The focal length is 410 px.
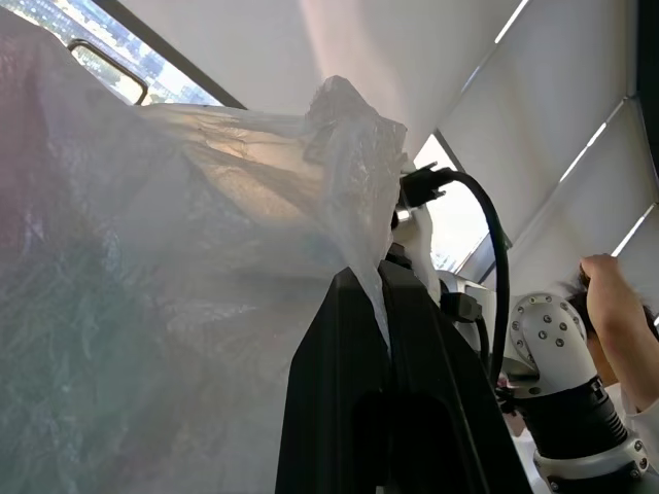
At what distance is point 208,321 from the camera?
0.375 feet

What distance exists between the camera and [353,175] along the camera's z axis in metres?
0.098

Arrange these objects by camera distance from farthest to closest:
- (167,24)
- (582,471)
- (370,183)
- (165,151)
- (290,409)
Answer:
1. (167,24)
2. (582,471)
3. (165,151)
4. (370,183)
5. (290,409)

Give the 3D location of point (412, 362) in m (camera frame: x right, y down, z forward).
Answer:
(0.013, 0.018, 0.065)

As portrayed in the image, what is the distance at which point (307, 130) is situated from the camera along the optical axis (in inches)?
4.89

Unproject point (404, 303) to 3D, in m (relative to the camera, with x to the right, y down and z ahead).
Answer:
(0.014, 0.010, 0.074)

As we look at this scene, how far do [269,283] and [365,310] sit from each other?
43 mm

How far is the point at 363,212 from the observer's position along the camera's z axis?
0.299 ft

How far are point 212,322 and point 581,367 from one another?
0.251 meters

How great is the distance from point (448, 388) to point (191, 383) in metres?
0.076

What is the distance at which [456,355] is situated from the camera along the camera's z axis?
0.222ft

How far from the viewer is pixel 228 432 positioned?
0.340 ft

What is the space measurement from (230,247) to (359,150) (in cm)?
4.7

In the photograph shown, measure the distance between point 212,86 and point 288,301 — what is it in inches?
35.86

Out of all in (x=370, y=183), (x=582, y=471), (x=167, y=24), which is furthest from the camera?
(x=167, y=24)

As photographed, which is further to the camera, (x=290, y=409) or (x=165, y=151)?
(x=165, y=151)

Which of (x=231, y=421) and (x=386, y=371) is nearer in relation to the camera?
(x=386, y=371)

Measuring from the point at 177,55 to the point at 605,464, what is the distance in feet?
3.140

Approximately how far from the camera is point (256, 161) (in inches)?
5.08

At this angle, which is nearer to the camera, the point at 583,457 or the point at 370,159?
the point at 370,159

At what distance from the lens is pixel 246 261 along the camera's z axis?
115 millimetres

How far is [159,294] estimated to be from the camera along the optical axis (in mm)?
122

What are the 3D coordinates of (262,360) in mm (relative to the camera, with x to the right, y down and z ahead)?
(-18, 30, 107)
